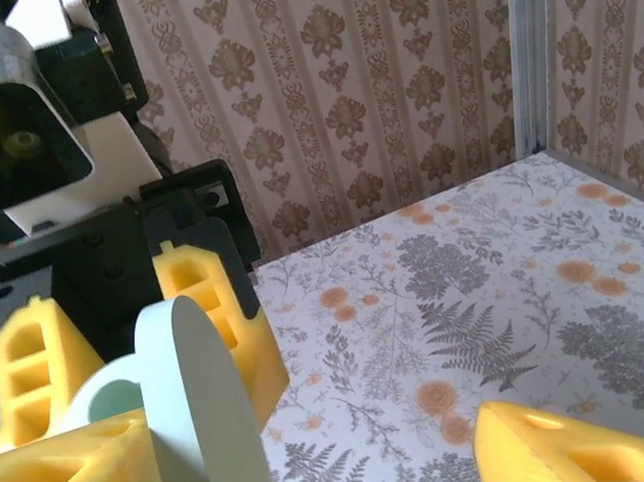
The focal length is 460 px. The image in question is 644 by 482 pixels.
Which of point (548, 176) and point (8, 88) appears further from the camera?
point (548, 176)

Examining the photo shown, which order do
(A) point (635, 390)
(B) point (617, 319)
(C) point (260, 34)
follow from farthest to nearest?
(C) point (260, 34) > (B) point (617, 319) > (A) point (635, 390)

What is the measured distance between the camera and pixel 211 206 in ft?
0.55

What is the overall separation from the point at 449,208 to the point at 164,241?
64.0cm

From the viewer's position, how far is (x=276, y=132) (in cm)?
73.2

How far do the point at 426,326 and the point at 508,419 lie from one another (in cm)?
47.8

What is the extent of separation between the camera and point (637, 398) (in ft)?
1.32

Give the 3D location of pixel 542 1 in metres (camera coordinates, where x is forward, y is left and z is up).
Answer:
(0.709, -0.341, 0.370)

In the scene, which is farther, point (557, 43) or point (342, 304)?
point (557, 43)

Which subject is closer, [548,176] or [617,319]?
[617,319]

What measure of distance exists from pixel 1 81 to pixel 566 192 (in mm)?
722

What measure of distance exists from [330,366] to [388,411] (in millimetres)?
95

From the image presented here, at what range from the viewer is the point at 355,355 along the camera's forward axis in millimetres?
539

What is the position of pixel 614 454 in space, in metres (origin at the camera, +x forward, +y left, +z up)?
(0.070, -0.046, -0.033)

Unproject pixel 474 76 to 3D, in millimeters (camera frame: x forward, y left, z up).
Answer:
(772, -257, 277)

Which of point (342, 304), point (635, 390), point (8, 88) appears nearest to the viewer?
point (8, 88)

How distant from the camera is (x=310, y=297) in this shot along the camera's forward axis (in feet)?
2.13

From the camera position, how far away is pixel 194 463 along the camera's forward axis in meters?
0.08

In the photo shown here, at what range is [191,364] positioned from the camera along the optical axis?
8.9cm

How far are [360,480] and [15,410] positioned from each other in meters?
0.36

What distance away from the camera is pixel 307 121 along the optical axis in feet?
2.41

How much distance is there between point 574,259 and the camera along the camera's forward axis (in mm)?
564

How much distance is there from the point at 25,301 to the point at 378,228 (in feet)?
2.08
